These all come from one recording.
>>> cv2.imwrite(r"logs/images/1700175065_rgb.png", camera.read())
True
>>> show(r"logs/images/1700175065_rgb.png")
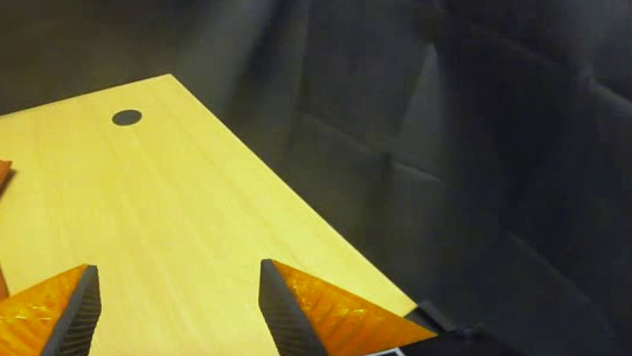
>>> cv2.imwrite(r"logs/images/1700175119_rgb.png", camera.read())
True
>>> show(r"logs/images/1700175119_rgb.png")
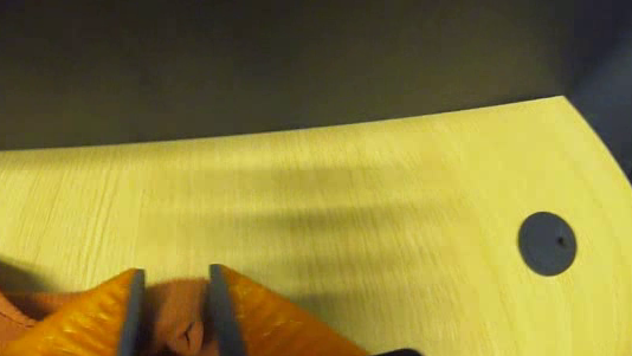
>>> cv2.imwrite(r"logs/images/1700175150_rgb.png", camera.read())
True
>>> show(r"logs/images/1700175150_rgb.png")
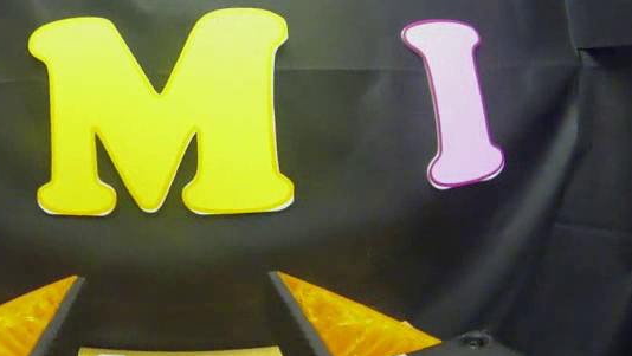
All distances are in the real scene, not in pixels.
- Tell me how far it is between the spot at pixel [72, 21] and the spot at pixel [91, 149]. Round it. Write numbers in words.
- Twenty centimetres.
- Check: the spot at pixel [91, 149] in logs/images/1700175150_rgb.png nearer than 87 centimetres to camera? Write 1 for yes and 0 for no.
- 1
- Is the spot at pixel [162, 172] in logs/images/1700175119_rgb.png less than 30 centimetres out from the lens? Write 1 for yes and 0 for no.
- 1
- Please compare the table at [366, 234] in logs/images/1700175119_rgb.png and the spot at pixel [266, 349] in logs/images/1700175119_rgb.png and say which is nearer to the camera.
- The spot at pixel [266, 349] in logs/images/1700175119_rgb.png.
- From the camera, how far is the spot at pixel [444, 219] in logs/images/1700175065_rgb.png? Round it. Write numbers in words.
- Eighty-five centimetres.
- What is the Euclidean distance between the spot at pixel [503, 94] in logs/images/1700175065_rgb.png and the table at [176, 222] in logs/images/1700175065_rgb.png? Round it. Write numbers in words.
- Sixty-three centimetres.
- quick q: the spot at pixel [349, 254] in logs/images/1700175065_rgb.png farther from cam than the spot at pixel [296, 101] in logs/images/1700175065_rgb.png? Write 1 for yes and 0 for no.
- 0
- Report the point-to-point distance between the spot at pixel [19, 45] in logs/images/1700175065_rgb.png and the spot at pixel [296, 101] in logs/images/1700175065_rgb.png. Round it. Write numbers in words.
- Sixty-eight centimetres.
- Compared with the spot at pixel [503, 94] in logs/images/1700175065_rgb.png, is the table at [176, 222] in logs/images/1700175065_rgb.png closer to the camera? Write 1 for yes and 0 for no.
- 1
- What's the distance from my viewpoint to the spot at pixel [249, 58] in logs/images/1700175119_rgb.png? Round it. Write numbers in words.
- Nineteen centimetres.
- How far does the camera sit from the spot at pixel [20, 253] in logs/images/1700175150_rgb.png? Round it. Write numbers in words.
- Forty centimetres.
